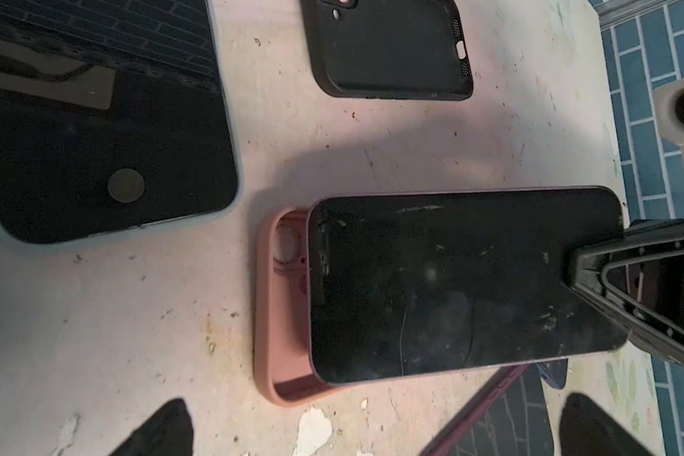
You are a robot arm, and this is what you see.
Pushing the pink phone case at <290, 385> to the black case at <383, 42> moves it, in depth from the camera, farther
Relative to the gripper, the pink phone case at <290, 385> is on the left.
